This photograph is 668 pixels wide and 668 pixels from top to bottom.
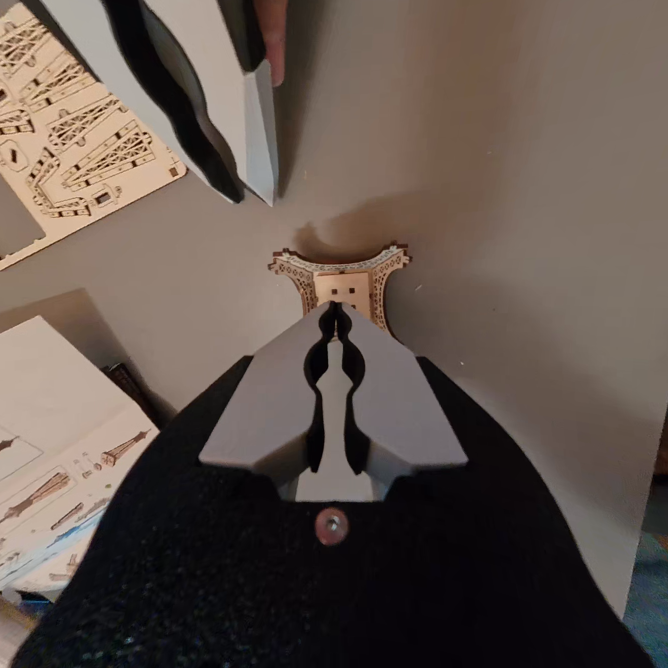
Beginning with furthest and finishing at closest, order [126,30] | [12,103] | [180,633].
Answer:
[12,103] > [126,30] > [180,633]

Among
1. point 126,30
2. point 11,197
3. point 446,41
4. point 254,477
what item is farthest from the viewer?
point 11,197

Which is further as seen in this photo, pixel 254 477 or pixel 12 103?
pixel 12 103

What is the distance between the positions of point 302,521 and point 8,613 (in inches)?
14.52

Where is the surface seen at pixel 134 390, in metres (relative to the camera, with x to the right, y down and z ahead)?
(-0.162, 0.046, 0.228)

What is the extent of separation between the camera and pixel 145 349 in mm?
219

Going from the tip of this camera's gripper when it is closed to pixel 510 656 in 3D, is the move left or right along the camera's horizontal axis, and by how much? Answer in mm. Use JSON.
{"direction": "right", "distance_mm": 24}

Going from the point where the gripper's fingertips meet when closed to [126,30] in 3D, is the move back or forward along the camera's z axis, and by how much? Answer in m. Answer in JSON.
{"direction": "back", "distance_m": 0.054}

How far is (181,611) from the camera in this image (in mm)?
41

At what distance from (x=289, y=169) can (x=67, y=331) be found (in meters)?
0.21

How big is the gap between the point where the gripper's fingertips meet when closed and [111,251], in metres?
0.16

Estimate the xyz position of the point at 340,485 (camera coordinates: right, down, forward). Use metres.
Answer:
(0.006, 0.144, 0.266)

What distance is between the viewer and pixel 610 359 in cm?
19.1

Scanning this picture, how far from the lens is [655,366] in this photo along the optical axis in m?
0.19

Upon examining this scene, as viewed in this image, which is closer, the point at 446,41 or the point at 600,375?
the point at 446,41

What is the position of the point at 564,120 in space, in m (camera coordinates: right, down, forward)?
(0.116, -0.107, 0.141)

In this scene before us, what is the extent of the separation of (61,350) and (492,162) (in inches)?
11.39

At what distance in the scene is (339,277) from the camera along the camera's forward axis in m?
0.17

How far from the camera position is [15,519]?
19.3cm

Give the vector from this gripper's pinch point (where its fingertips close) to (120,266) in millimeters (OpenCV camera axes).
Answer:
(-146, -32, 39)

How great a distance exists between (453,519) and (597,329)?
0.20 meters

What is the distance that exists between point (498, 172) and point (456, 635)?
0.613 ft

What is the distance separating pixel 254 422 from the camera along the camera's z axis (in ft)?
0.24

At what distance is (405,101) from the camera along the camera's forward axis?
143mm

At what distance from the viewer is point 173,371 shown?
0.23m

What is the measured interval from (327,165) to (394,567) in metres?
0.17
